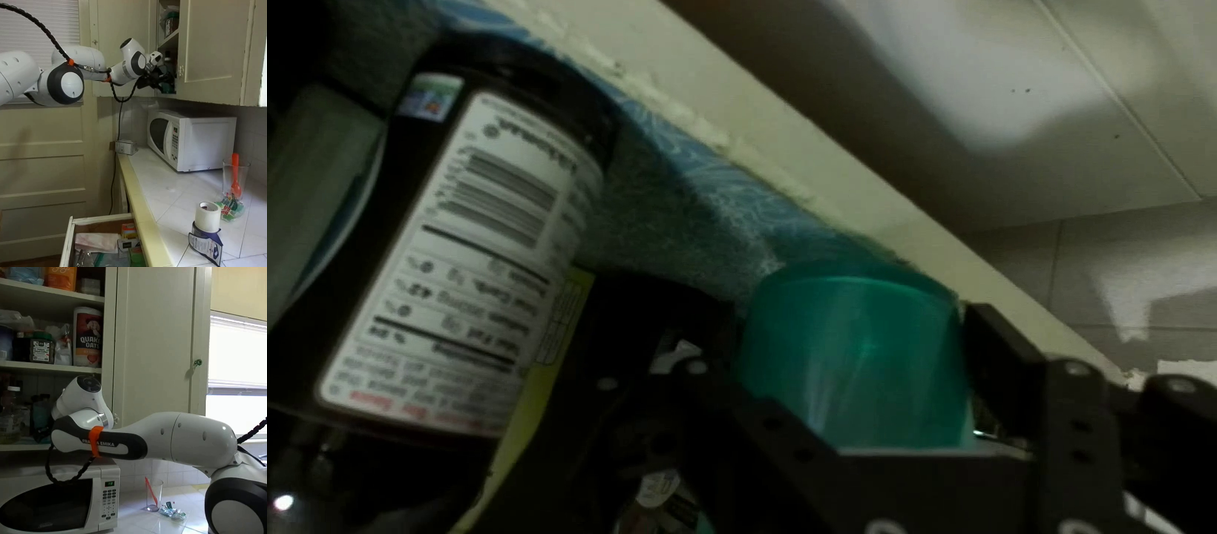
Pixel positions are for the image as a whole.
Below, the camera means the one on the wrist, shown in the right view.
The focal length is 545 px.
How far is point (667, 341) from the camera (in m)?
0.30
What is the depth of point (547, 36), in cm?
10.8
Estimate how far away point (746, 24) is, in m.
0.23
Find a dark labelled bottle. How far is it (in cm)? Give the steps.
Location: (467, 245)
Edge pixels: (366, 431), (525, 45)
Size in pixels = √((525 − 366)² + (431 − 45)²) = 417 px
Actual size ≈ 7.7 cm
Depth = focal length × actual size ÷ size in pixels = 545 × 7.7 ÷ 417 = 10.1 cm
